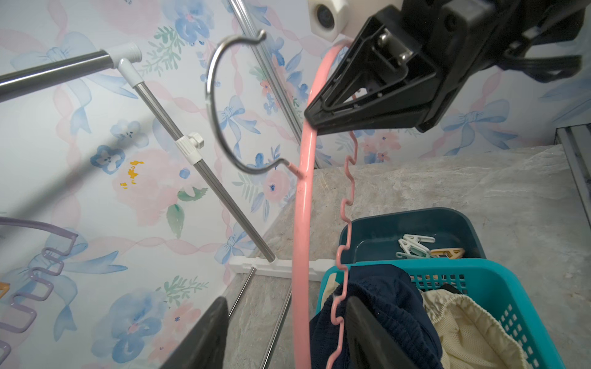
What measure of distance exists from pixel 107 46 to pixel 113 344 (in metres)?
0.653

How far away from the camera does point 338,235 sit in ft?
1.940

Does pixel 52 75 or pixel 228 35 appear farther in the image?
pixel 228 35

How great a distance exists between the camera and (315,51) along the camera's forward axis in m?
0.682

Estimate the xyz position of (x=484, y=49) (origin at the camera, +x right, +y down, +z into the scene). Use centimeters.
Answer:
(10.1, -6.8, 10.8)

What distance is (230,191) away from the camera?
70.2 centimetres

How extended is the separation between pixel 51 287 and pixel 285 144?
74.8cm

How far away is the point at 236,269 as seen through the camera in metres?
0.664

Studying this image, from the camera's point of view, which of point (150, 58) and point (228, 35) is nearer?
point (150, 58)

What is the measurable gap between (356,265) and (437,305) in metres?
0.134

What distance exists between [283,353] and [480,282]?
14.31 inches

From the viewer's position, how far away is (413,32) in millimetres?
127

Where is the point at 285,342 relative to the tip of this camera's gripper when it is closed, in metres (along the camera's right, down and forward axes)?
(-0.013, 0.255, 0.341)

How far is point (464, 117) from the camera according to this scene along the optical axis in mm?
582

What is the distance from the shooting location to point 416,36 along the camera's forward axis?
4.95 inches

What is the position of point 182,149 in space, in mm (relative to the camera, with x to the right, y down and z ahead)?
(-209, -69, 397)

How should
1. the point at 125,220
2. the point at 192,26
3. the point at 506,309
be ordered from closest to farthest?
the point at 506,309
the point at 125,220
the point at 192,26

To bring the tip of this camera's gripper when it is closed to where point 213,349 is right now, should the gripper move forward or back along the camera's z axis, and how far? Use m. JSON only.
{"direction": "back", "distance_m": 0.019}

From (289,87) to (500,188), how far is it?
704mm

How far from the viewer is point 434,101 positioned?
12.5cm

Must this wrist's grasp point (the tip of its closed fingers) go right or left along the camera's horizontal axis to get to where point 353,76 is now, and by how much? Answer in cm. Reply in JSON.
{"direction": "right", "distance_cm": 4.3}

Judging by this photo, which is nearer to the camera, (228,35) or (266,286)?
(266,286)

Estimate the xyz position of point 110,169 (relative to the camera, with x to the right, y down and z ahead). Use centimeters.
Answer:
(-42.3, -4.2, 48.4)

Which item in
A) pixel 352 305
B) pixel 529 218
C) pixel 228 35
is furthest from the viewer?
pixel 228 35

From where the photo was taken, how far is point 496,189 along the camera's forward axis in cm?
46.2

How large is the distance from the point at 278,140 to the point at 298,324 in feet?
2.561

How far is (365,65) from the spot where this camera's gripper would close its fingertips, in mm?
150
